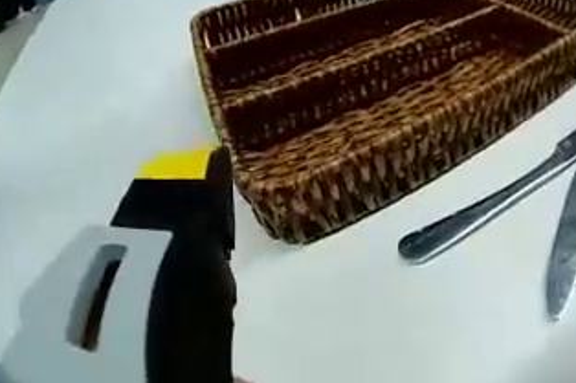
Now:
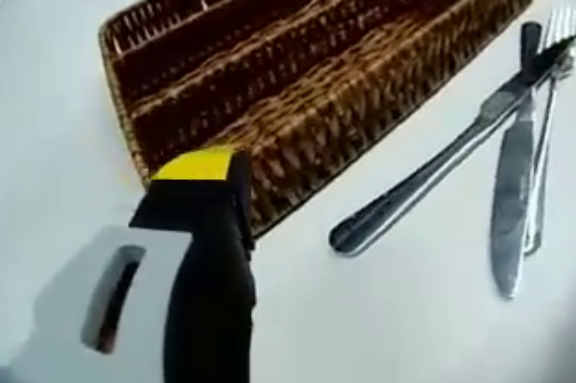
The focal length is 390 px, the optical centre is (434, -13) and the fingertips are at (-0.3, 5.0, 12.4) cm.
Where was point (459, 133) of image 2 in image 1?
[534, 165]
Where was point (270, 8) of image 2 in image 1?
[364, 27]
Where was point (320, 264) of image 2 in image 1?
[386, 268]
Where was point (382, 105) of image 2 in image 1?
[468, 131]
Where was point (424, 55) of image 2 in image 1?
[513, 91]
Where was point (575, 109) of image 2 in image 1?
out of view
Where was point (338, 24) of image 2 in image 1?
[431, 51]
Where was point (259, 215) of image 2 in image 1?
[337, 214]
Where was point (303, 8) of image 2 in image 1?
[397, 31]
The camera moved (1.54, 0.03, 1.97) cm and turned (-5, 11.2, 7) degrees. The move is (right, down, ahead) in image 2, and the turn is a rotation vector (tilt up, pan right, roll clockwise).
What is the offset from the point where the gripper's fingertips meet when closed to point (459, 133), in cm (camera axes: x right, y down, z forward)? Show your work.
In image 1: (534, 165)
Lens distortion: too large to triangulate
Depth ≈ 22.5 cm
Right of the camera ≈ 1.5 cm
Down from the camera ≈ 8.9 cm
From the fingertips = (right, down, depth) - fingertips = (1.5, 8.9, 22.5) - (-0.3, 5.0, 12.4) = (1.8, 3.9, 10.1) cm
Would the fingertips close on that exact spot? no
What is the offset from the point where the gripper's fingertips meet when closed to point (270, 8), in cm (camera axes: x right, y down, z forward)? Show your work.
In image 1: (364, 27)
Lens distortion: too large to triangulate
Depth ≈ 32.6 cm
Right of the camera ≈ -14.7 cm
Down from the camera ≈ 1.9 cm
From the fingertips = (right, down, depth) - fingertips = (-14.7, 1.9, 32.6) - (-0.3, 5.0, 12.4) = (-14.4, -3.1, 20.2) cm
Would the fingertips close on that exact spot? no
